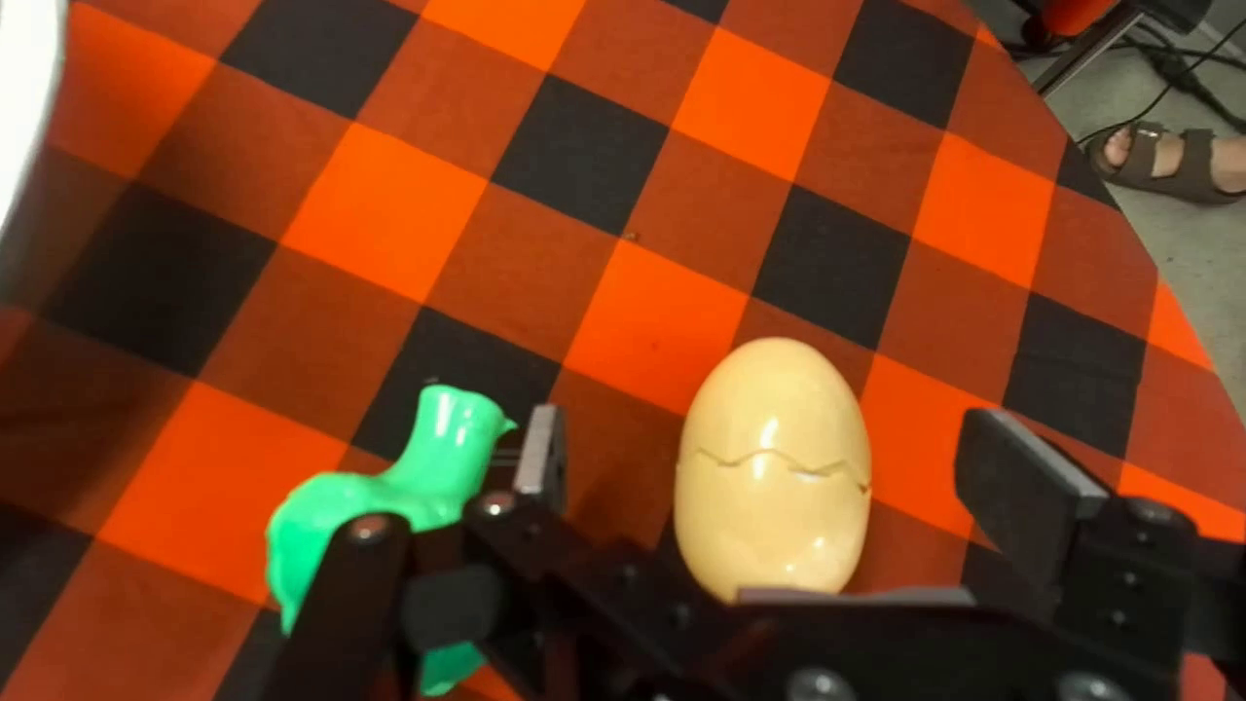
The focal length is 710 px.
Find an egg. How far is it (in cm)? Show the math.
Location: (774, 466)
Endpoints: (676, 469), (871, 469)
Size in the image = 871 − 676 = 195 px
Real size ≈ 4.4 cm
Depth = focal length × real size ÷ size in the image = 710 × 4.4 ÷ 195 = 16.0 cm
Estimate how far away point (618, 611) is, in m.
0.086
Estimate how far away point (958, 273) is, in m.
0.226
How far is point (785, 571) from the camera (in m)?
0.152
